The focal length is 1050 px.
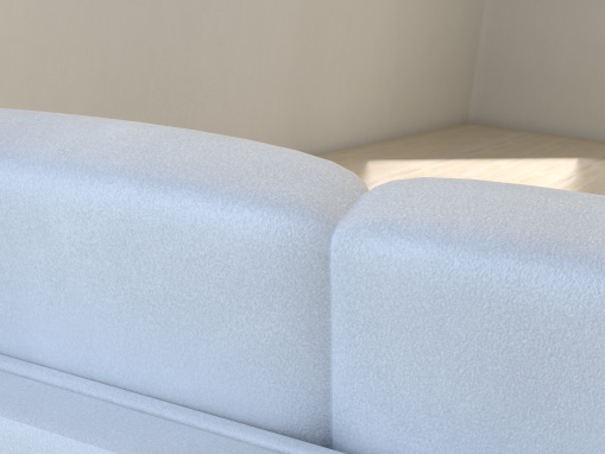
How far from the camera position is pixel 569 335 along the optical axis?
0.88 meters

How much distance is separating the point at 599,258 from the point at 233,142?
0.40 metres

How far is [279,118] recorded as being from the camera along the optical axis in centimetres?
687

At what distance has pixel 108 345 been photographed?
1.12 meters

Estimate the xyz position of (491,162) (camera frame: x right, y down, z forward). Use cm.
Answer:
(145, -50, 822)

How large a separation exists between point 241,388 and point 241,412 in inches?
1.3

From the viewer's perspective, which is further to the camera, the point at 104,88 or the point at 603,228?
the point at 104,88

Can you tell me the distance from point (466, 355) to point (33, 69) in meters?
3.81

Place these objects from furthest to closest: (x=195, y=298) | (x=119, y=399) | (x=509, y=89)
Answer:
(x=509, y=89) > (x=119, y=399) > (x=195, y=298)

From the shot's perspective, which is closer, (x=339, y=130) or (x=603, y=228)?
(x=603, y=228)

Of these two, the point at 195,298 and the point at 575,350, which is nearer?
the point at 575,350

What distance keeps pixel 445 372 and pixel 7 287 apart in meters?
0.50

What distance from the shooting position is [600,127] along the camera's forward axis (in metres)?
10.9

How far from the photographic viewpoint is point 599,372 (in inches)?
34.9

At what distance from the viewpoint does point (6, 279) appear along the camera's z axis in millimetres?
1143

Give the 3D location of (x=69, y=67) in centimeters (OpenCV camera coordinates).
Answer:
(-104, -71, 467)

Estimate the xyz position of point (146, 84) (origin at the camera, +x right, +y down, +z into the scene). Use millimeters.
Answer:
(-785, -716, 5296)

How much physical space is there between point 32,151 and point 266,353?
1.07 ft

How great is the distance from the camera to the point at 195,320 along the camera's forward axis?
105 cm

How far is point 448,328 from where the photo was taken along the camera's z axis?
3.06ft

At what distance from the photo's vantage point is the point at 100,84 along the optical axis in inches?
194

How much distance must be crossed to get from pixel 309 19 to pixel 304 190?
617cm

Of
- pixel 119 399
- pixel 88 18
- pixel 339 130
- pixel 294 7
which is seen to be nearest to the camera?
pixel 119 399
